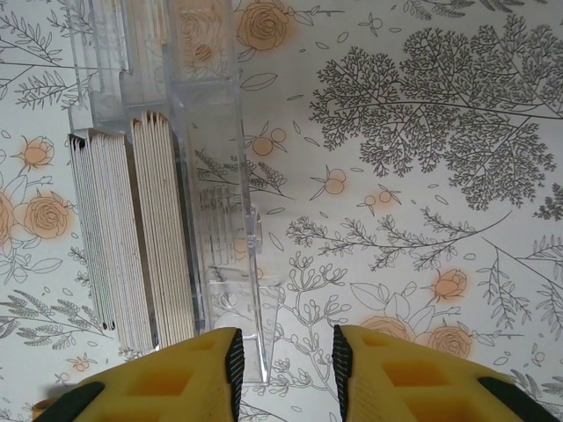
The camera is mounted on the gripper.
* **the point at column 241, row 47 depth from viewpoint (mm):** 194
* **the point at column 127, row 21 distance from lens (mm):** 194
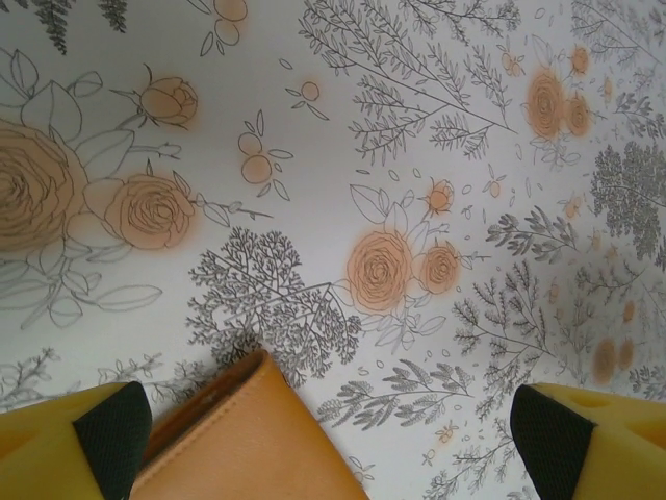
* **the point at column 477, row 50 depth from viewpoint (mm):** 228
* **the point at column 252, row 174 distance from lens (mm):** 161
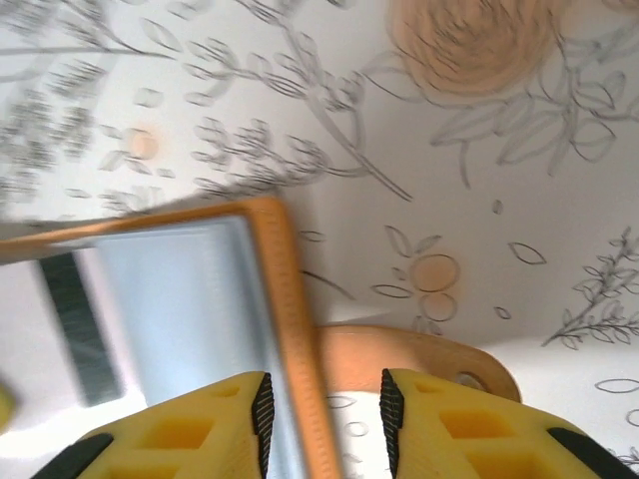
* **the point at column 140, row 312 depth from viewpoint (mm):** 121
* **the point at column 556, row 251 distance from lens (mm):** 101
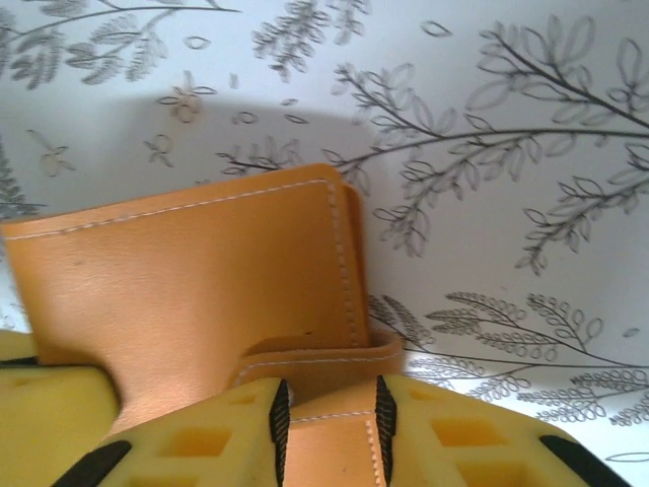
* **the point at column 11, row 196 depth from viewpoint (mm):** 150
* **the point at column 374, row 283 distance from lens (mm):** 105
